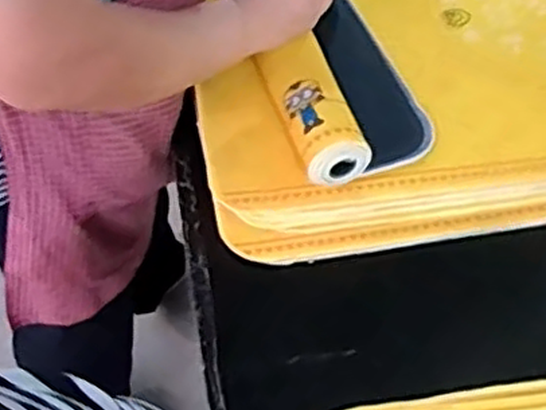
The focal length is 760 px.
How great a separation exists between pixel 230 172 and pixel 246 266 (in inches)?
3.75

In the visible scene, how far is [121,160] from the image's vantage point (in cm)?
78.3

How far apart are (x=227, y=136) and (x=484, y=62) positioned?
0.29 m

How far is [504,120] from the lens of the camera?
2.622ft

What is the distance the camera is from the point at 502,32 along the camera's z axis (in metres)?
0.87

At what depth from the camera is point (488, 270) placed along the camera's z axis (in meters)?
0.72

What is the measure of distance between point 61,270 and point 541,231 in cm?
51.5

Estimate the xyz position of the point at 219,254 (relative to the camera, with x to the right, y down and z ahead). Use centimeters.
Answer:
(-5.2, 4.6, 72.5)

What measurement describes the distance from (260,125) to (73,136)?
187mm

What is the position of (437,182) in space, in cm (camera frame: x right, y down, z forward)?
(15.2, -2.4, 75.9)

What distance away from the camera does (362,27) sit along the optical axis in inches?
33.75

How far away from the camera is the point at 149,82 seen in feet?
2.11

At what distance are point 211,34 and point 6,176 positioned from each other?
26.5 cm

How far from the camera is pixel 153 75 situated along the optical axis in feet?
2.10

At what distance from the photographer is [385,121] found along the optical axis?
30.69 inches

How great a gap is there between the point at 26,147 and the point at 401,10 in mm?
450

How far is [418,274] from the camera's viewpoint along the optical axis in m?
0.72

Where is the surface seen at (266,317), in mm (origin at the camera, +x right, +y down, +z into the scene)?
(-8, 98, 696)
